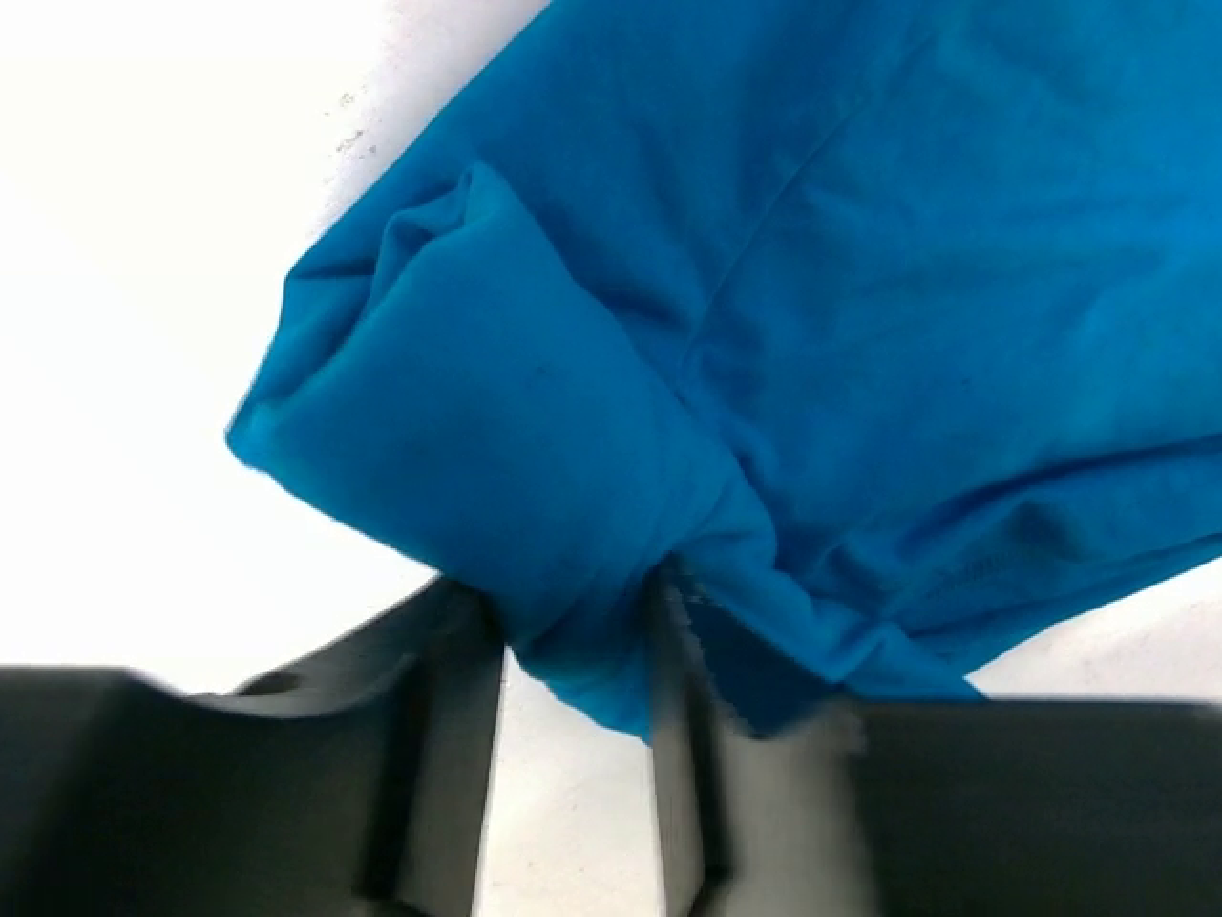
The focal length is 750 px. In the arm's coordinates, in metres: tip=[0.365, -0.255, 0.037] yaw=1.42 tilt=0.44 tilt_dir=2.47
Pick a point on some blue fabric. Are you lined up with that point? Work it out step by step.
Blue fabric: at (825, 297)
Going straight down, the gripper lands at: (578, 552)
Offset right in the image ≈ 0.053 m
Offset up in the image ≈ 0.045 m
Image right, in the arm's axes = (cos(yaw), sin(yaw)) = (cos(1.42), sin(1.42)) = (0.150, 0.989)
Image up, in the arm's axes = (-sin(yaw), cos(yaw)) = (-0.989, 0.150)
Move = offset right × image right + offset up × image up = 0.053 × (0.150, 0.989) + 0.045 × (-0.989, 0.150) = (-0.037, 0.059) m
New position = tip + move = (0.365, -0.255) + (-0.037, 0.059) = (0.328, -0.196) m
Distance to move = √((-0.037)² + 0.059²) = 0.070 m
Lined up (within 0.02 m)? 0.070 ≥ 0.02, so no
